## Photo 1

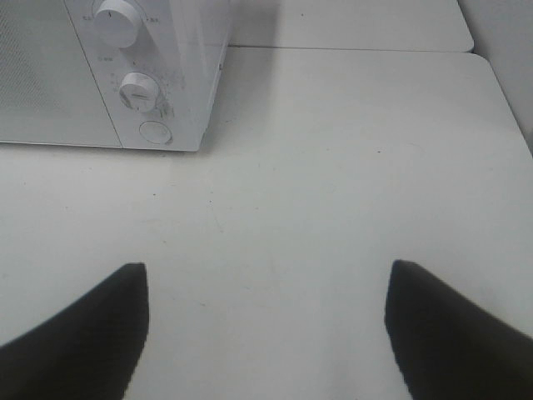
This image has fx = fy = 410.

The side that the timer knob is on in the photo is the left.
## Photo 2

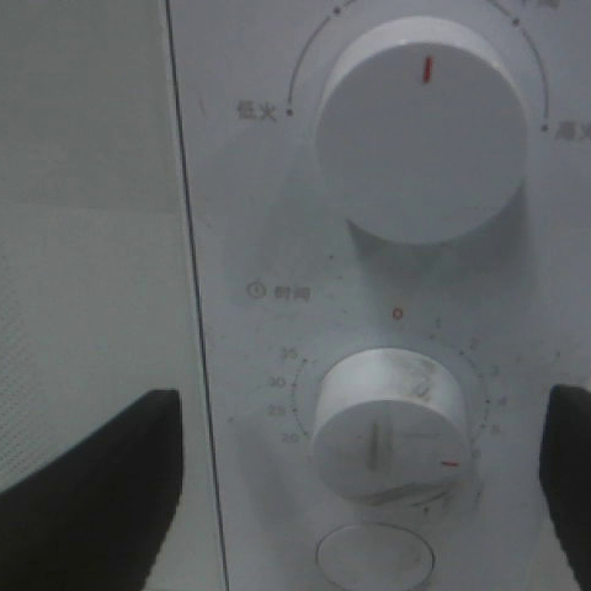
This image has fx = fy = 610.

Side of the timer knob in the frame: right.
